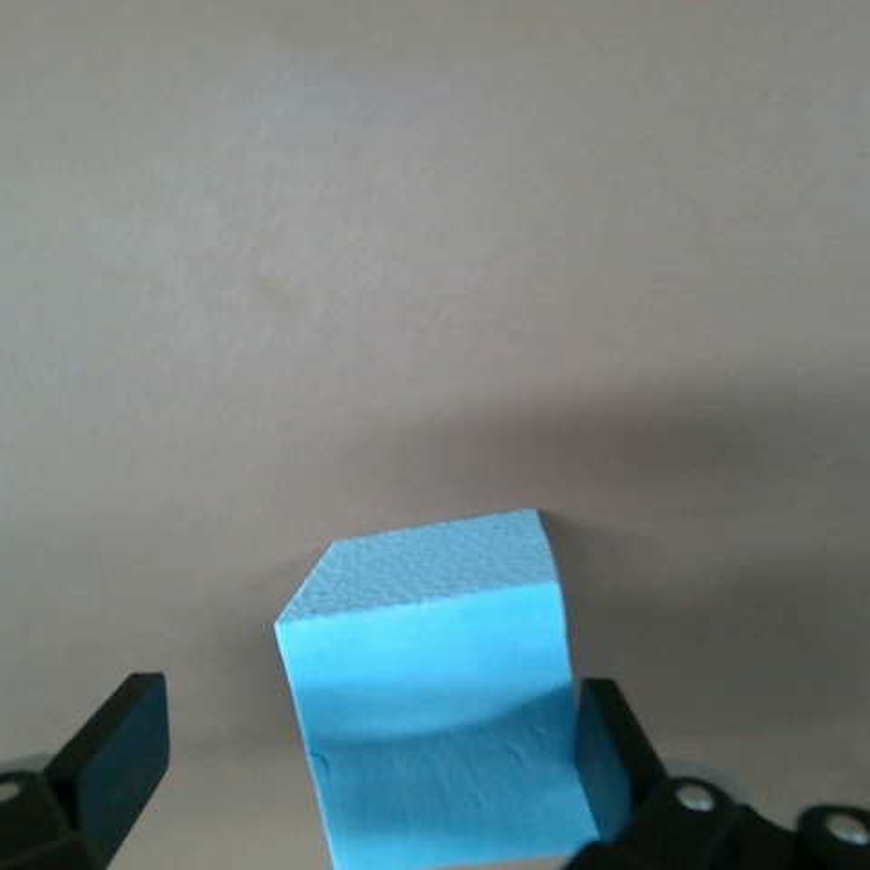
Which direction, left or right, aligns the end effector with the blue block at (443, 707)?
right
